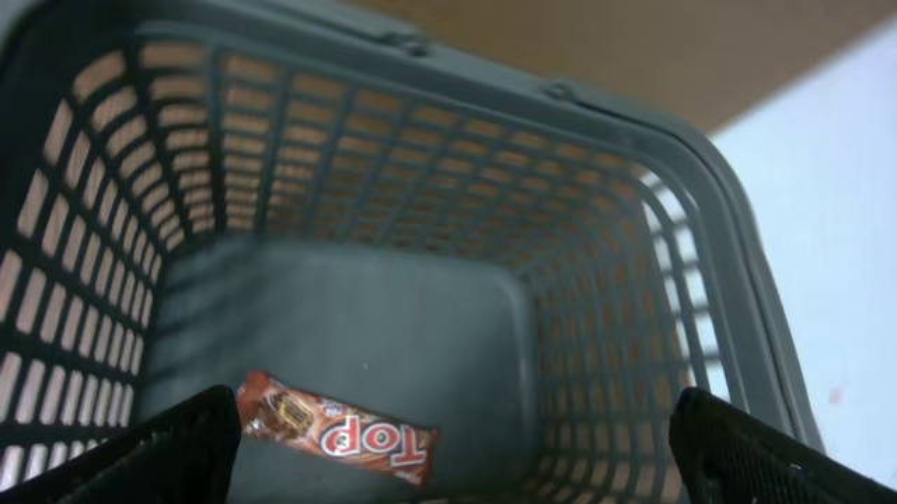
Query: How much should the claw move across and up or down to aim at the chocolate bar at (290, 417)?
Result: 0.130 metres left, 0.210 metres down
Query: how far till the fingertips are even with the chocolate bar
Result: 0.199 metres
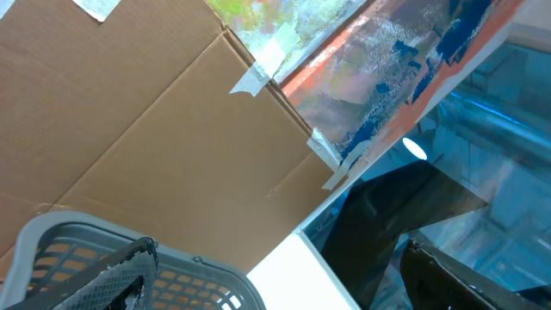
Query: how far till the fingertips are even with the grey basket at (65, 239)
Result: 0.199 metres
